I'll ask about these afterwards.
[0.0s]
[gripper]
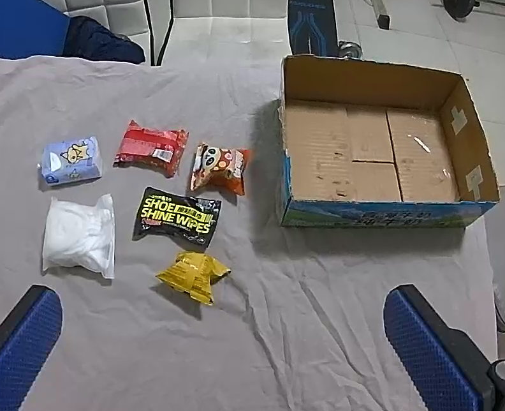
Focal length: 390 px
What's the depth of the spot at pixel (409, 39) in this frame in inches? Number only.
75.8
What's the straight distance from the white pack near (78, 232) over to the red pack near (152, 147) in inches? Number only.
7.5
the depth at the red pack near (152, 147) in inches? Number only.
24.6
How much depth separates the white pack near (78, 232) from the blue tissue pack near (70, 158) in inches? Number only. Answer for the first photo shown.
3.1
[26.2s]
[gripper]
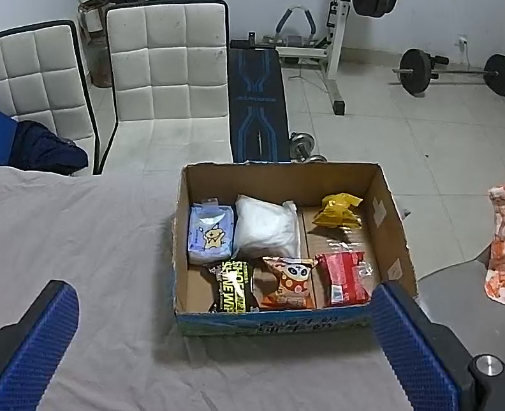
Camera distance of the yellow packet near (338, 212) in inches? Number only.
25.9
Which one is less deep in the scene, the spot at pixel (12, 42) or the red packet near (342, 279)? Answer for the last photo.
red packet near (342, 279)
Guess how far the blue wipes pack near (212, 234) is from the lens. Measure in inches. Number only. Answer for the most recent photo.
25.4
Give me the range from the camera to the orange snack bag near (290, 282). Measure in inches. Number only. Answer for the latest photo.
22.8
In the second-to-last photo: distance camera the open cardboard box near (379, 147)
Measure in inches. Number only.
26.3
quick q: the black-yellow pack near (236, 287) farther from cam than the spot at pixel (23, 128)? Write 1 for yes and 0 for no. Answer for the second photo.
0
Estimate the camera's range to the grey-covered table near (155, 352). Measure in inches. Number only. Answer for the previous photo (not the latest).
19.9
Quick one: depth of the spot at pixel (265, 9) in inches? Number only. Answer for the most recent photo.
84.6
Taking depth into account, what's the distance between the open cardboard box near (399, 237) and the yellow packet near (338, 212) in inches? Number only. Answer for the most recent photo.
4.7
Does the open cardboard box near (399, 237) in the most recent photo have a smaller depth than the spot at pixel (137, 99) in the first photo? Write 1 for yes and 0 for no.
1
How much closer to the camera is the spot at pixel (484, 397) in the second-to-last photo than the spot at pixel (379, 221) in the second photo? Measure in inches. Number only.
23.3
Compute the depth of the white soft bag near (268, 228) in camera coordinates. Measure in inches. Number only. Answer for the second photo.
24.8
